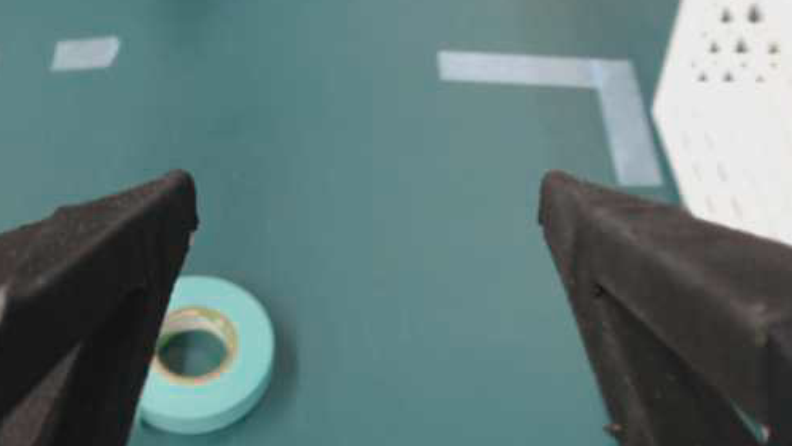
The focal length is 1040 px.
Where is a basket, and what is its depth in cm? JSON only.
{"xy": [756, 96], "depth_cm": 33.3}
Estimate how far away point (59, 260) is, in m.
0.11
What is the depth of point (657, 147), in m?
0.43
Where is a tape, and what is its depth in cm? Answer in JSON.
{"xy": [182, 405], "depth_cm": 33.1}
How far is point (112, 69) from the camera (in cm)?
44.5
